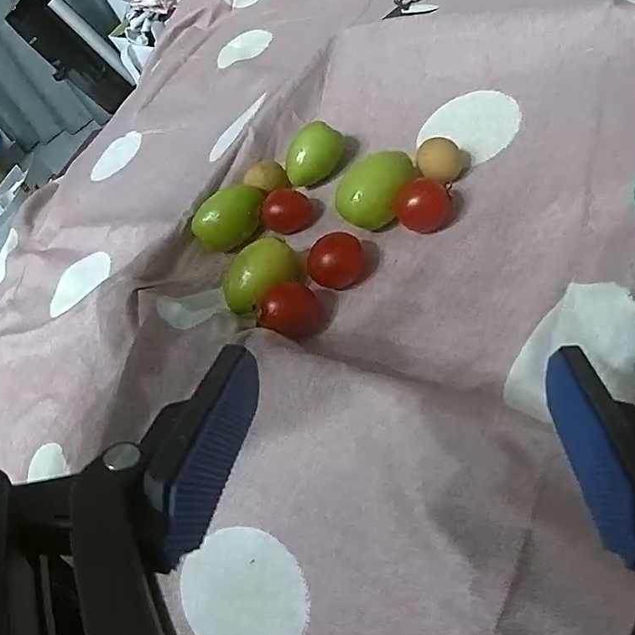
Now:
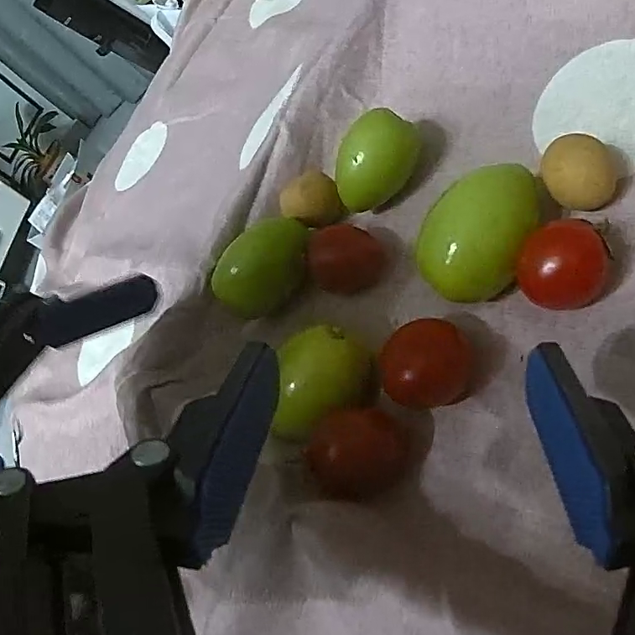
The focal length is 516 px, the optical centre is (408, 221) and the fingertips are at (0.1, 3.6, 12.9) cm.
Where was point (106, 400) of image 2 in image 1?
[82, 323]
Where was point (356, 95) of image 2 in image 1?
[301, 117]
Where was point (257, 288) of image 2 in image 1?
[225, 228]
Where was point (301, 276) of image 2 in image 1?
[257, 223]
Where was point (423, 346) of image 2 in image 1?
[335, 247]
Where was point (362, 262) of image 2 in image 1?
[299, 212]
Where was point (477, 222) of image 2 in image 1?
[373, 181]
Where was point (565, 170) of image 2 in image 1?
[430, 155]
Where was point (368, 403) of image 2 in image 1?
[298, 280]
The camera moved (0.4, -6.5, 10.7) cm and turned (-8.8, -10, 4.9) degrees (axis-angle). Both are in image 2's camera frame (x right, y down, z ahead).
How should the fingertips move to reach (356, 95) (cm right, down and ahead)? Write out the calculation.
In image 1: (301, 117)
Lens distortion: small
Without the rotation = (301, 117) rotated by (8.8, 10, -4.9) degrees = (378, 41)
Shift in y = 41 - 95 = -54 px
Pixels from centre = 41 - 221 = -180 px
Depth = (focal length * move down - pixels from centre * move ahead) / shift = (516 * (-6.5) - (-180) * 10.7) / (-54) = (-3354 - (-1926)) / (-54) = -1428 / (-54) = 26.4 cm
Right of the camera: about -2.7 cm
Down from the camera: about -6.6 cm
Offset = (right, down, depth) - fingertips = (-2.7, -6.6, 26.4) - (0.1, 3.6, 12.9) = (-2.8, -10.2, 13.5) cm
Between the fingers? no
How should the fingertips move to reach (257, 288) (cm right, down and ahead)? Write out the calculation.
In image 1: (225, 228)
Lens distortion: small
Without the rotation = (225, 228) rotated by (8.8, 10, -4.9) degrees = (318, 161)
Shift in y = 161 - 288 = -127 px
Pixels from centre = 161 - 221 = -60 px
Depth = (focal length * move down - pixels from centre * move ahead) / shift = (516 * (-6.5) - (-60) * 10.7) / (-127) = (-3354 - (-642)) / (-127) = -2712 / (-127) = 21.4 cm
Right of the camera: about -6.4 cm
Down from the camera: about 2.8 cm
Offset = (right, down, depth) - fingertips = (-6.4, 2.8, 21.4) - (0.1, 3.6, 12.9) = (-6.5, -0.8, 8.5) cm
Between the fingers? no
